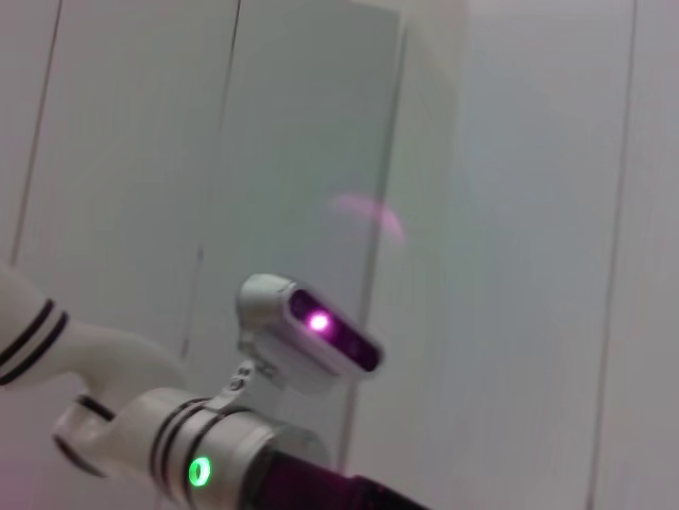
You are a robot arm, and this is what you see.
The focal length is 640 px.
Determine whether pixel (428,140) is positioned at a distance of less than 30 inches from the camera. nope
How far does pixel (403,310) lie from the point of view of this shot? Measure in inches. about 37.0 inches
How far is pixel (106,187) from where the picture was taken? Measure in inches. about 39.2 inches
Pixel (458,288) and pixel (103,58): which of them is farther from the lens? pixel (103,58)
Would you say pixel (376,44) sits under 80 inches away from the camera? yep
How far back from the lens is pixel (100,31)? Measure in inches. about 39.5 inches
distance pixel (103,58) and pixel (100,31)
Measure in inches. about 1.7 inches
